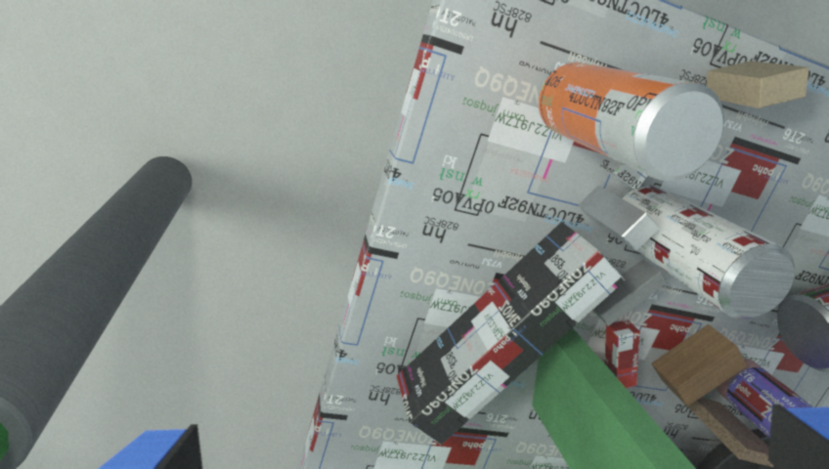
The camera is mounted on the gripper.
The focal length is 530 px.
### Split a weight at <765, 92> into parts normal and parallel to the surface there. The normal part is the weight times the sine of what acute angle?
88 degrees

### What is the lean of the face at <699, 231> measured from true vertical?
0 degrees

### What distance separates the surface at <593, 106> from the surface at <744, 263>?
5 inches

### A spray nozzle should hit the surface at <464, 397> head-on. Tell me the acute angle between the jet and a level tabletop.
90 degrees

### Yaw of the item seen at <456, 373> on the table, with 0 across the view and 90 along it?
44 degrees

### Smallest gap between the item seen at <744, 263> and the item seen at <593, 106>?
3 inches

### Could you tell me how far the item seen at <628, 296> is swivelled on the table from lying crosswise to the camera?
36 degrees

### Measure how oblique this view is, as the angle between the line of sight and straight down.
25 degrees

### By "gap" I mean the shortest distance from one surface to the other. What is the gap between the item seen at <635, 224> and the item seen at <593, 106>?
2 inches

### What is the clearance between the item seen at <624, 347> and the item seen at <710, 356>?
1 inch

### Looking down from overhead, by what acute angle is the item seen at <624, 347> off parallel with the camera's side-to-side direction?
83 degrees

